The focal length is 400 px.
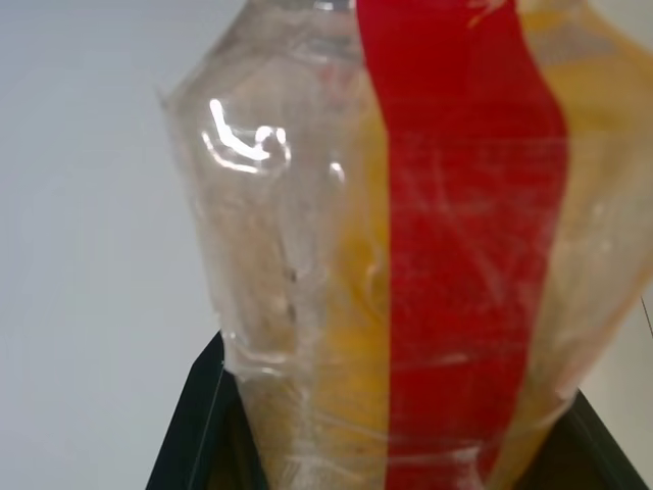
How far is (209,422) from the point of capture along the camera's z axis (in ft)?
0.20

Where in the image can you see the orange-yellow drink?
[352,306]

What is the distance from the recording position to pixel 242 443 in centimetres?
6.6

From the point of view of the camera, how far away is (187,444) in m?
0.06

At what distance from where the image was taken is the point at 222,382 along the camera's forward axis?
6.6 cm

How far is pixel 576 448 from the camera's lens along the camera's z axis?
64mm

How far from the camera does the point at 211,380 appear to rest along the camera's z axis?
65 millimetres

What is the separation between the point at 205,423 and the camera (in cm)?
6.1

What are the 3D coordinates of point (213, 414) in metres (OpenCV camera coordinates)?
(-0.017, 0.026, 0.062)

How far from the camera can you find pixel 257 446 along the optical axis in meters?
0.07

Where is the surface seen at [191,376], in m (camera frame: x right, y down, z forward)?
(-0.022, 0.021, 0.066)
